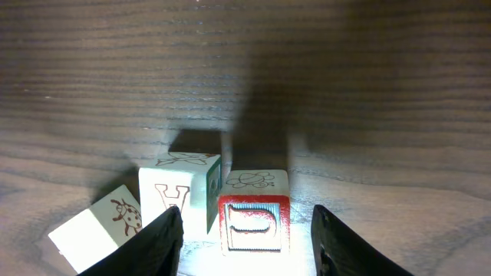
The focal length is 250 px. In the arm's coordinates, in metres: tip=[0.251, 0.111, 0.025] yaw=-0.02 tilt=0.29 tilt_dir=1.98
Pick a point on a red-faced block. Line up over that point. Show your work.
Red-faced block: pixel (253, 223)
Spot straight below the gripper: (245, 218)
Gap right in the image: about 0.003 m
Gap up in the image: about -0.002 m
Image right, in the arm's axes = (cos(yaw), sin(yaw)) = (cos(-0.02), sin(-0.02)) = (1.000, -0.020)
Image up, in the arm's axes = (-sin(yaw), cos(yaw)) = (0.020, 1.000)
Move = gap right * image right + gap up * image up = 0.003 * (1.000, -0.020) + (-0.002) * (0.020, 1.000) = (0.003, -0.002) m
Target = tip + move = (0.251, 0.111) + (0.003, -0.002) = (0.254, 0.109) m
Distance to move = sqrt(0.003^2 + (-0.002)^2) = 0.004 m
Lined up to begin with (within 0.02 m)? 0.004 < 0.02, so yes
